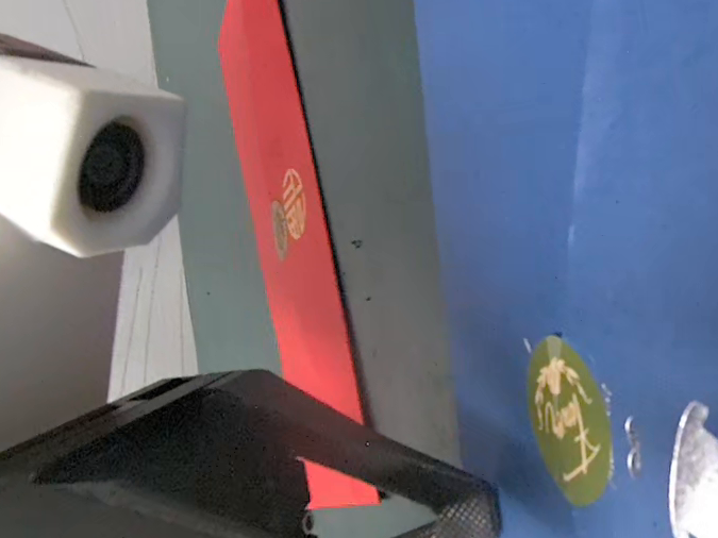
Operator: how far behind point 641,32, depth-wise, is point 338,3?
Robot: The depth offset of point 338,3 relative to point 641,32 is 4.7in.
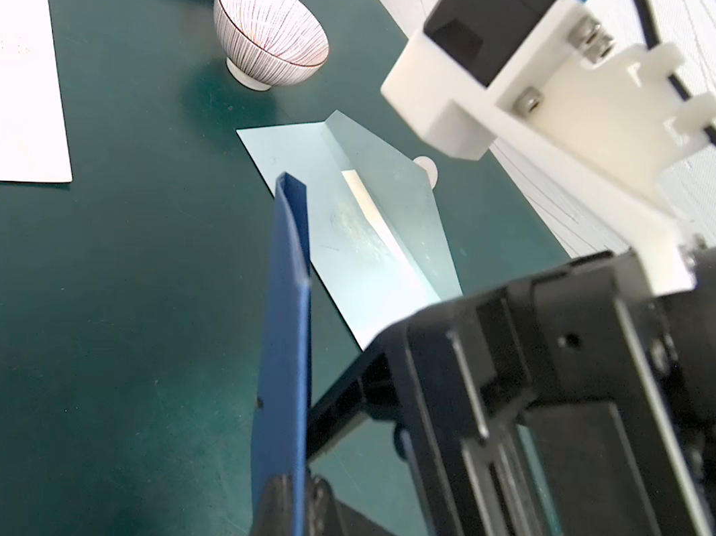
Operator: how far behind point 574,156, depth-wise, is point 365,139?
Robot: The depth offset of point 365,139 relative to point 574,156 is 12.3in.
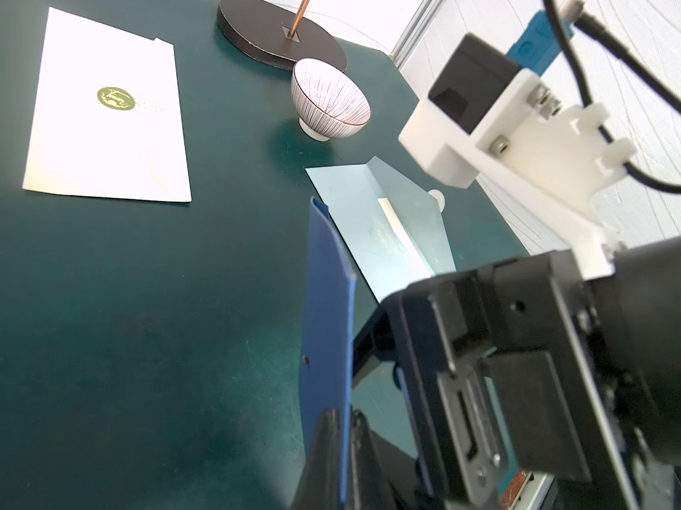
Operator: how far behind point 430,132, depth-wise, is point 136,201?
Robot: The depth offset of point 136,201 relative to point 430,132 is 5.7in.
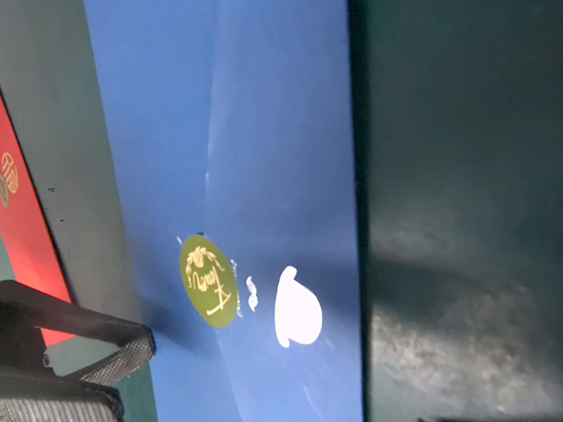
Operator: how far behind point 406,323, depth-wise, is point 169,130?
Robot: The depth offset of point 169,130 relative to point 406,323 is 1.5in.
